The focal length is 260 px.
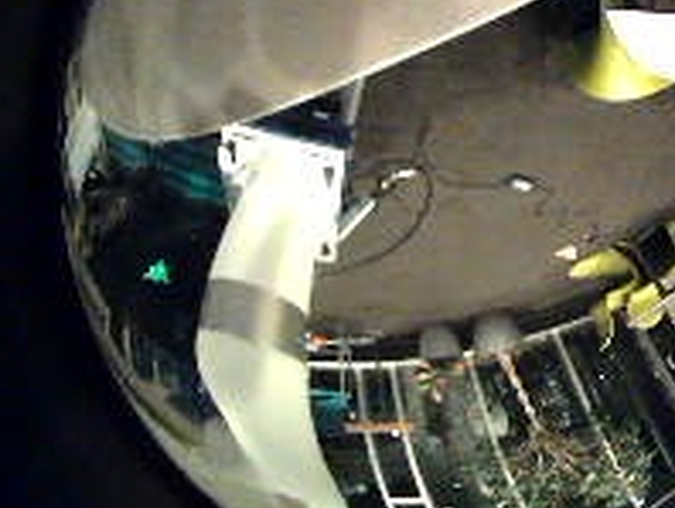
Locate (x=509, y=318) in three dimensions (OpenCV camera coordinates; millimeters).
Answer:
(1665, 827, 2469)

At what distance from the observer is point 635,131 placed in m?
0.539

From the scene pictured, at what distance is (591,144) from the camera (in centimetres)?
70.7

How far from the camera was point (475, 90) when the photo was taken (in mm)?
704

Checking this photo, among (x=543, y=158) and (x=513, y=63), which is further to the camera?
(x=543, y=158)

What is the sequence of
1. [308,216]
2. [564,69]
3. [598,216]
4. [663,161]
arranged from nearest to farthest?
[308,216], [564,69], [663,161], [598,216]

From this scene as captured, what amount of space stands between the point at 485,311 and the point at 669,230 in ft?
7.191

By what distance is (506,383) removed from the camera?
131.73 inches

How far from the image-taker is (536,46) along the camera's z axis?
479mm

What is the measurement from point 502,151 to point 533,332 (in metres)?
2.877

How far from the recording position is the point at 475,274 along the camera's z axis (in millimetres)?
1833

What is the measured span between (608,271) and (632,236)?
419 millimetres

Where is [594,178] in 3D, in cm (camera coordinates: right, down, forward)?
(132.9, -31.3, 87.0)

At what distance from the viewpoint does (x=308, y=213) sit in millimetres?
295

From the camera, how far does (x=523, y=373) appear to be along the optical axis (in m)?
3.681

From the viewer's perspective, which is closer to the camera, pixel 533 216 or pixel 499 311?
pixel 533 216

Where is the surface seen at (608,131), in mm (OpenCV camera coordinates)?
(1168, -494, 612)

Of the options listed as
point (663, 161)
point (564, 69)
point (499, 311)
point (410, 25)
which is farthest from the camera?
point (499, 311)

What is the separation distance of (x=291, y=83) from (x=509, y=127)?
1.010m

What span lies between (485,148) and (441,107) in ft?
0.934

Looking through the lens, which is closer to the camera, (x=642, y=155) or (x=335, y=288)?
(x=642, y=155)

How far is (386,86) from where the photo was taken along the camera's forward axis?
31.77 inches

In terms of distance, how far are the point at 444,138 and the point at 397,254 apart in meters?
0.905
